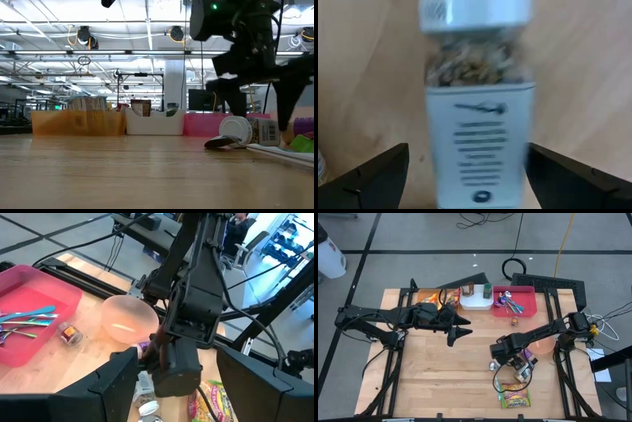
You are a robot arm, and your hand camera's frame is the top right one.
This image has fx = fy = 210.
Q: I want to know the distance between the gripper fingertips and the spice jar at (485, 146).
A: 0.026 meters
